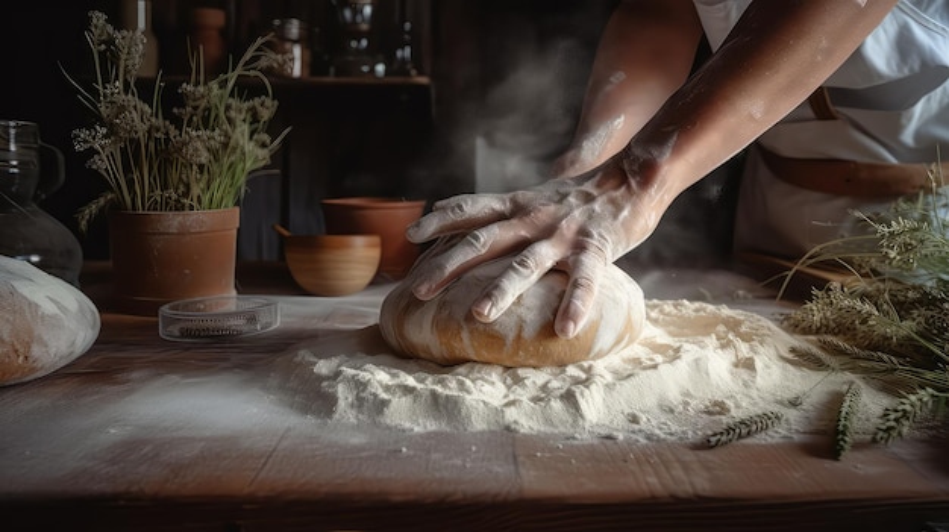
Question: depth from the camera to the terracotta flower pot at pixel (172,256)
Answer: Approx. 1.16 m

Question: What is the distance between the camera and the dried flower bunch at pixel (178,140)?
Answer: Approx. 1.15 m

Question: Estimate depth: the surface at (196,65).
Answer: Approx. 1.88 m

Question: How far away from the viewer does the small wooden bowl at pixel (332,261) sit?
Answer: Approx. 1.29 m

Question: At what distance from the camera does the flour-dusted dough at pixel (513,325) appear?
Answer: Approx. 0.91 m

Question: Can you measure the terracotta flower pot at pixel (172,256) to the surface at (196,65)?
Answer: Approx. 0.80 m

